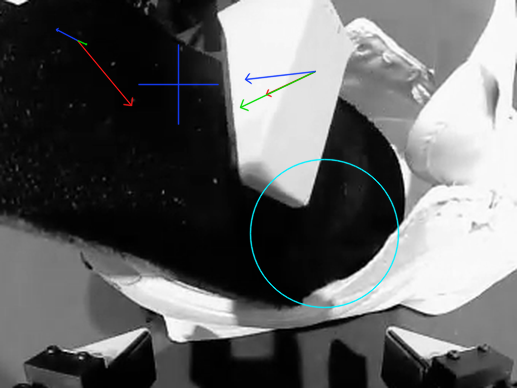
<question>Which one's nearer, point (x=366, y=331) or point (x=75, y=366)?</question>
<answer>Point (x=75, y=366).</answer>
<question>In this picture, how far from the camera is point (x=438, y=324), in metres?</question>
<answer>0.162 m.</answer>
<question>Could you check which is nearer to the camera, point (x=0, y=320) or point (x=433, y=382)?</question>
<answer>Point (x=433, y=382).</answer>
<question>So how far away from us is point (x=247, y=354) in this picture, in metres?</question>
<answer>0.165 m.</answer>
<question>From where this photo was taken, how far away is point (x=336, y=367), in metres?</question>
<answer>0.158 m.</answer>
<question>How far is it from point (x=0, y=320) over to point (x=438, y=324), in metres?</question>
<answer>0.313 m.</answer>
